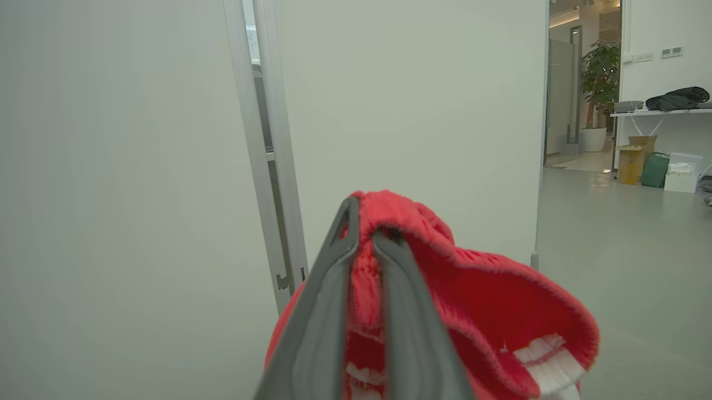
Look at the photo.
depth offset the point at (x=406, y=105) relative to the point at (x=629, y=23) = -78.2 inches
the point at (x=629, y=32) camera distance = 107.2 inches
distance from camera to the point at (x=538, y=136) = 40.6 inches
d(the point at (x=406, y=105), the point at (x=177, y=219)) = 23.4 inches
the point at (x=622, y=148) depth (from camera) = 104.3 inches
